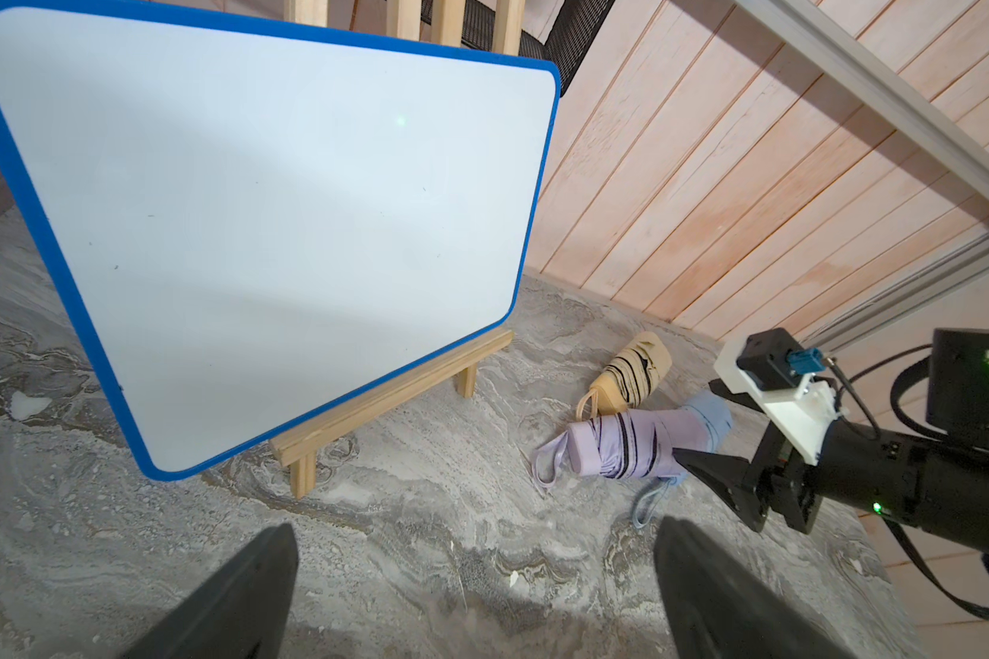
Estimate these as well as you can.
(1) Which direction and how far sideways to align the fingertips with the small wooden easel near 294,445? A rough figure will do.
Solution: 11 centimeters to the left.
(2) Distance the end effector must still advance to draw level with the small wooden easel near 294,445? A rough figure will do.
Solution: Estimated 12 centimeters.
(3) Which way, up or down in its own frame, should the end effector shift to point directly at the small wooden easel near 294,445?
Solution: Move down.
